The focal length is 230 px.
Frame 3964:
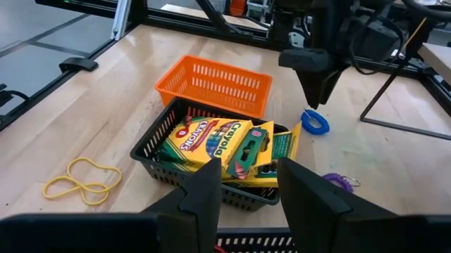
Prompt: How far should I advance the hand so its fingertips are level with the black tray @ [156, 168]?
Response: Approx. 112 millimeters.

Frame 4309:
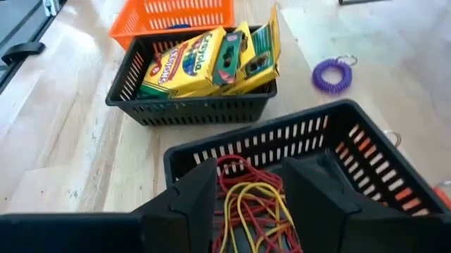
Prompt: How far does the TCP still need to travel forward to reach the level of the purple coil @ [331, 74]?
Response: 187 millimeters more.

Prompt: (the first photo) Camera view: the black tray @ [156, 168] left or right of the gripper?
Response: For the black tray @ [156, 168], it's left.

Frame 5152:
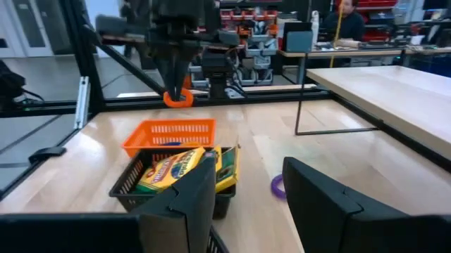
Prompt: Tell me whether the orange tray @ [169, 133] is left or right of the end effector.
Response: Going by the photo, left.

